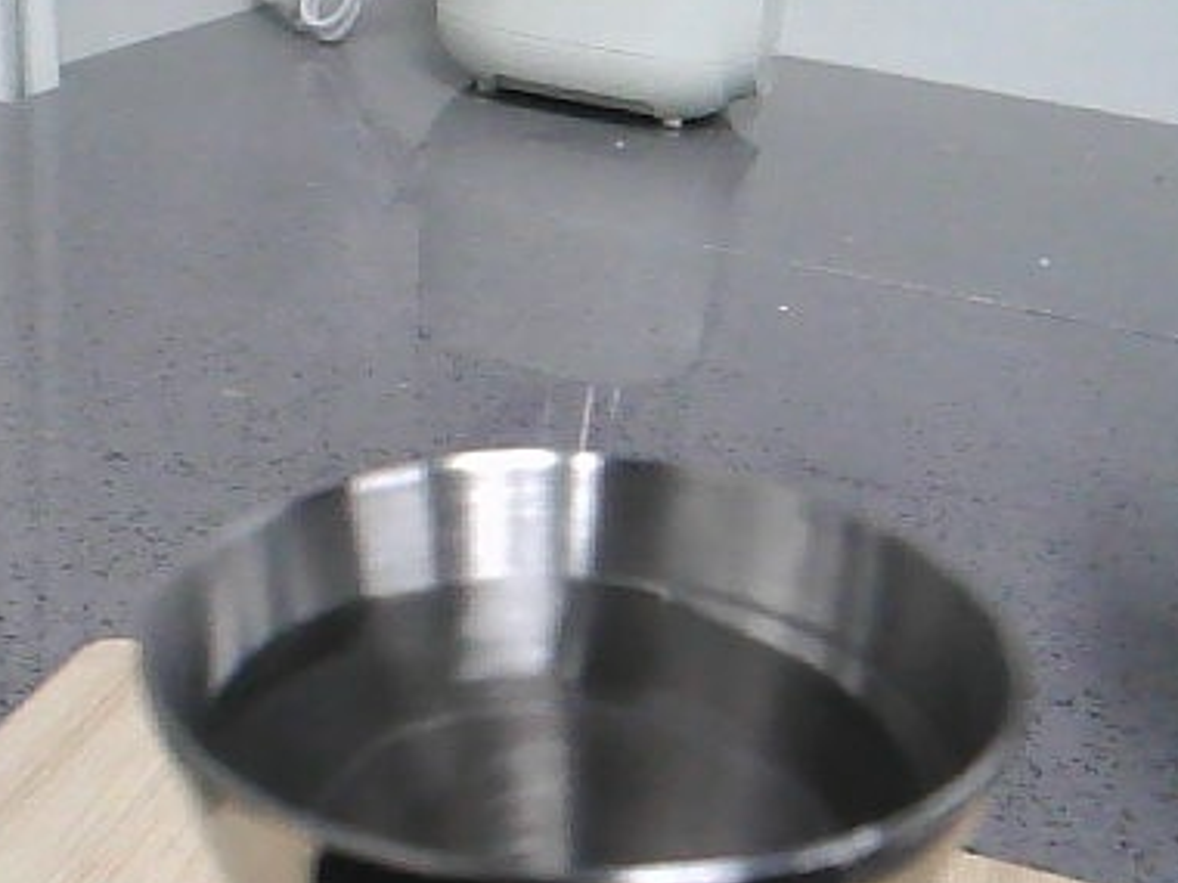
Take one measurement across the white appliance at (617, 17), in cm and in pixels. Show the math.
Actual size ≈ 21.1 cm
Endpoints: (438, 17), (779, 17)
Size in the image = 779 − 438 = 341 px
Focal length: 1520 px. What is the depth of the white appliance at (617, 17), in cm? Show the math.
Distance = focal length × actual size / size in the image = 1520 × 21.1 / 341 = 94.1 cm
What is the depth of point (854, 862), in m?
0.066
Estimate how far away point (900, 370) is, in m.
0.622
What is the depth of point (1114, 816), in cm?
36.1
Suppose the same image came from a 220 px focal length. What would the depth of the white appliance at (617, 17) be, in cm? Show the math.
Distance = focal length × actual size / size in the image = 220 × 21.1 / 341 = 13.6 cm
